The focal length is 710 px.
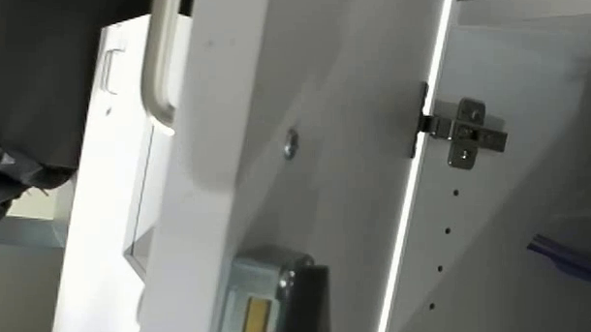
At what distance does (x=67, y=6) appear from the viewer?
6.834 ft

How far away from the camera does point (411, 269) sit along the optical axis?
21.95 inches

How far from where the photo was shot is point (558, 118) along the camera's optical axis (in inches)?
23.12

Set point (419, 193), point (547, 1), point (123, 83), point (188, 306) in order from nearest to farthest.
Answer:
point (188, 306) → point (547, 1) → point (419, 193) → point (123, 83)

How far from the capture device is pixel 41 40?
2062mm

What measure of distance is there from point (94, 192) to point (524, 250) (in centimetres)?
136.4

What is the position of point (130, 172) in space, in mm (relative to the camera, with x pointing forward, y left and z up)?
(1451, 319, -16)

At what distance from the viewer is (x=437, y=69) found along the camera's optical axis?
1.796 ft

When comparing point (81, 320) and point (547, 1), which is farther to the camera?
point (81, 320)

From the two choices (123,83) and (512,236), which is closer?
(512,236)

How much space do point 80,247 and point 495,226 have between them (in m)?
1.436

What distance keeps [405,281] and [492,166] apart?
4.71 inches

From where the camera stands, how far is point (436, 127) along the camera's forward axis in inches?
21.23

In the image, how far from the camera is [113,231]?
4.922ft

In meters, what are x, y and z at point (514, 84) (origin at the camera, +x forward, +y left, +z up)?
(0.571, -0.180, 0.067)

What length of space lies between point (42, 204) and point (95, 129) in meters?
1.281

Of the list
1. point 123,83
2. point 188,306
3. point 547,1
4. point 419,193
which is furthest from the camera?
point 123,83

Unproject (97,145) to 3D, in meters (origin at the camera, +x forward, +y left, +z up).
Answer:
(1.849, 0.484, 0.047)

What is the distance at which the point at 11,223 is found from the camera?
3.062 m

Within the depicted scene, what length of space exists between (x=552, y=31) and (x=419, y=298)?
230 millimetres

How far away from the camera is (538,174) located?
58.7 cm

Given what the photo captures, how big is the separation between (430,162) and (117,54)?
135.7 cm

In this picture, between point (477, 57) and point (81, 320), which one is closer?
point (477, 57)
